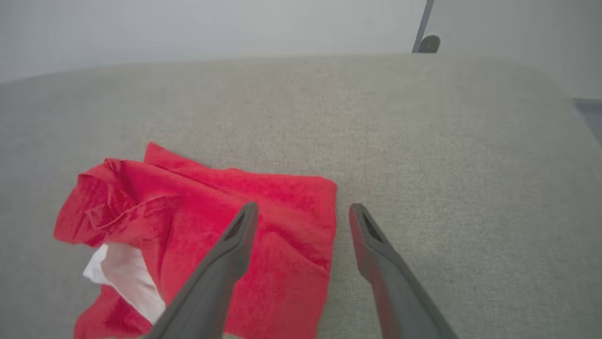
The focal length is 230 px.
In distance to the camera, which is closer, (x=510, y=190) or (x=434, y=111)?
(x=510, y=190)

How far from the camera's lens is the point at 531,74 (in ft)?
1.01

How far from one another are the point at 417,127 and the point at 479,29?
400mm

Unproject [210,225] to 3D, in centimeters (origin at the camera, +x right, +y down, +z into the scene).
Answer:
(-6.9, 4.4, 17.8)

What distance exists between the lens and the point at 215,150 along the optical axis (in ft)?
0.86

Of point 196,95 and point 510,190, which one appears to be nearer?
point 510,190

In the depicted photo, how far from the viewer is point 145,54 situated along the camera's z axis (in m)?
0.58

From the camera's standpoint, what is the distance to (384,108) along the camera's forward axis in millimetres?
284

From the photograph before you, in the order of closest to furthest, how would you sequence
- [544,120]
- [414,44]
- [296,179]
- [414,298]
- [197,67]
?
[414,298]
[296,179]
[544,120]
[197,67]
[414,44]

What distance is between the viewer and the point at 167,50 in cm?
56.2

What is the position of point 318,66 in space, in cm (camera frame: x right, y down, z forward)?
(2.7, -15.1, 34.6)

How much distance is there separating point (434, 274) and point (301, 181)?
0.434 ft

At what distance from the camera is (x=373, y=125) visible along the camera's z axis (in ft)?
0.88

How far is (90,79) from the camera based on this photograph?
39.2cm

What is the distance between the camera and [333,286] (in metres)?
0.19

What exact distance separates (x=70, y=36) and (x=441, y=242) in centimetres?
87.0

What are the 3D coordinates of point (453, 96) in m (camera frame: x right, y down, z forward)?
(0.194, -0.091, 0.290)

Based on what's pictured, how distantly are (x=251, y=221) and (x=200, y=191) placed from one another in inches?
4.29

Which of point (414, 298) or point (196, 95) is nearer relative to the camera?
point (414, 298)

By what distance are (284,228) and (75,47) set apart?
0.78 metres

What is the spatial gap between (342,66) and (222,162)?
0.736 ft

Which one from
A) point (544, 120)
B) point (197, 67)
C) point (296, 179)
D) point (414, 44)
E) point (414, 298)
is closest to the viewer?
point (414, 298)

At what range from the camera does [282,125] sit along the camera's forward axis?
10.89 inches
